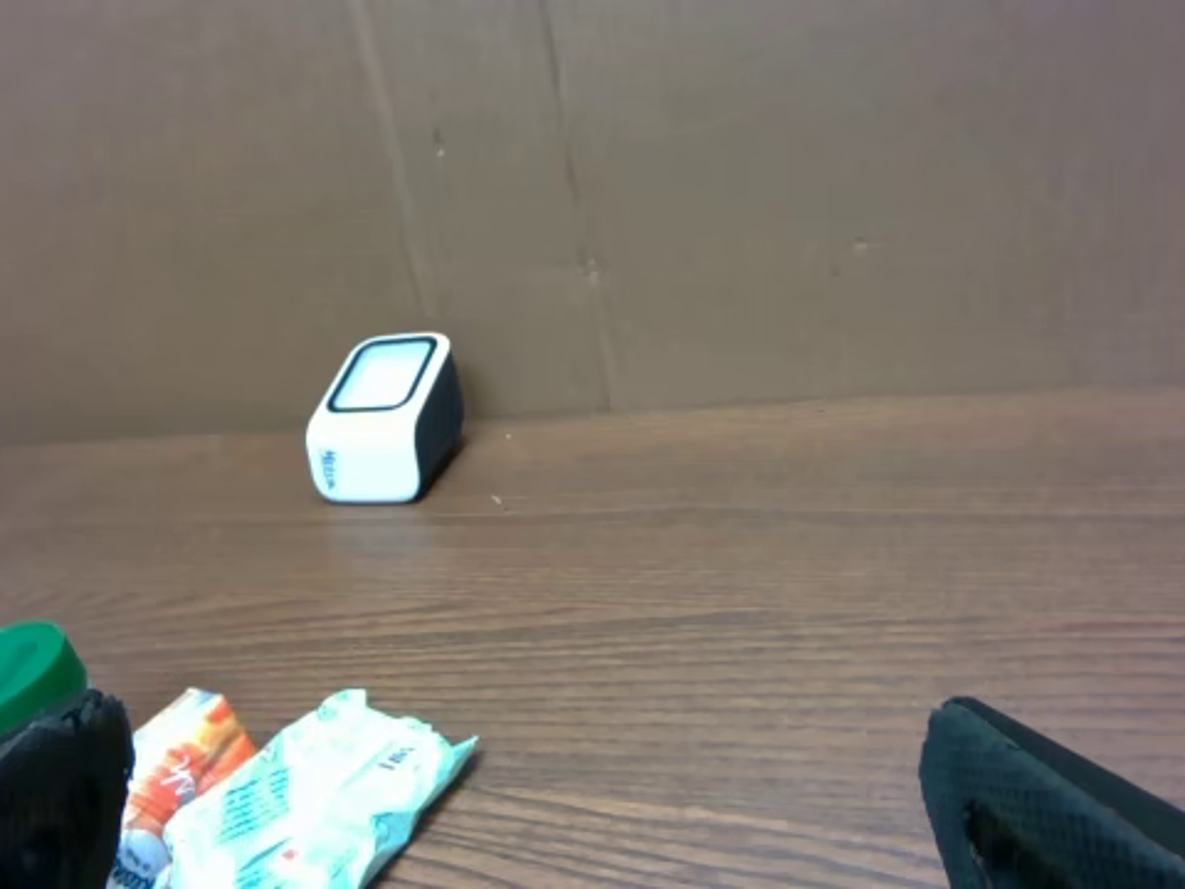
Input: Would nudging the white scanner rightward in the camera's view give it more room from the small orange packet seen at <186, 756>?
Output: yes
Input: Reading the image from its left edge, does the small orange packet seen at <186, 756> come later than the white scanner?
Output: no
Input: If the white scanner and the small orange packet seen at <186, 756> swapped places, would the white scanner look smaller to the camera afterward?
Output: no
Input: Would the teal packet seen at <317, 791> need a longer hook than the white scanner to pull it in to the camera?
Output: no
